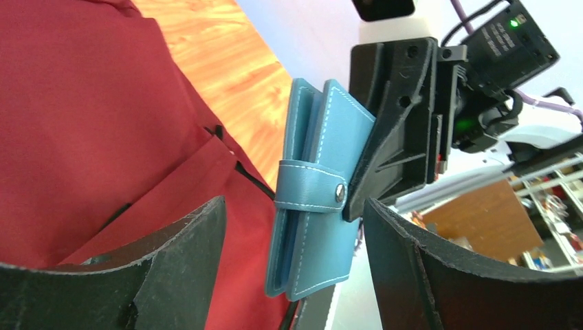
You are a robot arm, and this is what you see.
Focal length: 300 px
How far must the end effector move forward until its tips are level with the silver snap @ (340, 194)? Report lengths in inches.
0.3 inches

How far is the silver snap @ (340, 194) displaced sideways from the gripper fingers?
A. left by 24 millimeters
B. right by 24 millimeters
B

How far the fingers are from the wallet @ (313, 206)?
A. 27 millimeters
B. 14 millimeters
B

